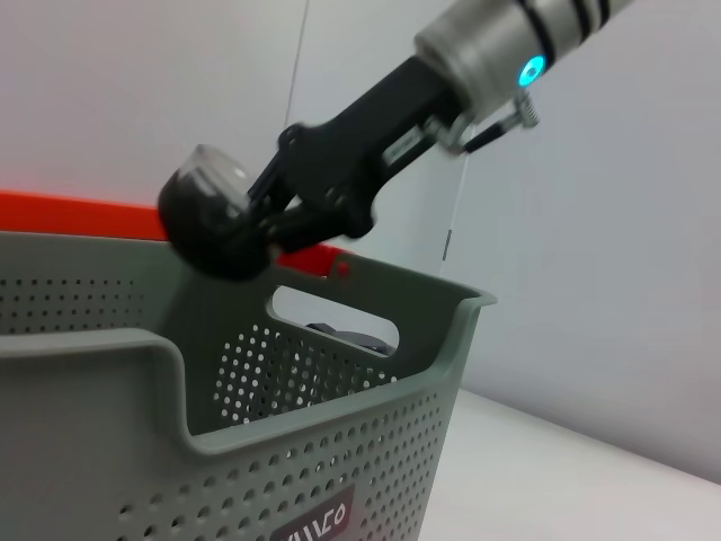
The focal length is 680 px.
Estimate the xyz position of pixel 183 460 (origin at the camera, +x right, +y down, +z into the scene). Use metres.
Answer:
(-0.050, 0.055, 0.204)

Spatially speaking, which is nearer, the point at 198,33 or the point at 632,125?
the point at 198,33

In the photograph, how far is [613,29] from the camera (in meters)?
0.825

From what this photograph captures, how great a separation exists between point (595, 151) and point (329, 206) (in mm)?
589

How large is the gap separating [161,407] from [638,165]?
761 millimetres

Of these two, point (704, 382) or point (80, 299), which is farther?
point (704, 382)

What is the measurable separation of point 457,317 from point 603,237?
0.553 metres

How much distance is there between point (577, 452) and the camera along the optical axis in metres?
0.761

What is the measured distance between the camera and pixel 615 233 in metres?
0.835

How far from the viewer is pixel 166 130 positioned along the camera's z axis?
498 millimetres

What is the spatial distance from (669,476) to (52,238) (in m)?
0.667

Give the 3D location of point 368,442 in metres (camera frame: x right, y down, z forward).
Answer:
(0.007, 0.075, 0.308)

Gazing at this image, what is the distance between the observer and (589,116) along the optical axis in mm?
843

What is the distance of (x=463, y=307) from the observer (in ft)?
1.158

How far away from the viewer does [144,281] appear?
49.6 cm

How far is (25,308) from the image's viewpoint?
42.7 cm

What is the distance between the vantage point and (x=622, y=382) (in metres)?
0.838

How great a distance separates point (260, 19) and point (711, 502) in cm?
63.3

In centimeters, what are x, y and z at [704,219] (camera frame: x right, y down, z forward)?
(40.1, -6.3, 79.1)

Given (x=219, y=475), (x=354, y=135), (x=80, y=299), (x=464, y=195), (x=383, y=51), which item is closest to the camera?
(x=219, y=475)

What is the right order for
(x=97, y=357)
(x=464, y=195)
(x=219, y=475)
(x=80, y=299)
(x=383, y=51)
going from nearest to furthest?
(x=97, y=357) < (x=219, y=475) < (x=80, y=299) < (x=383, y=51) < (x=464, y=195)

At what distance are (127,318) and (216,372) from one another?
0.270 ft

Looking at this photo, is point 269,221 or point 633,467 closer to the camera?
point 269,221
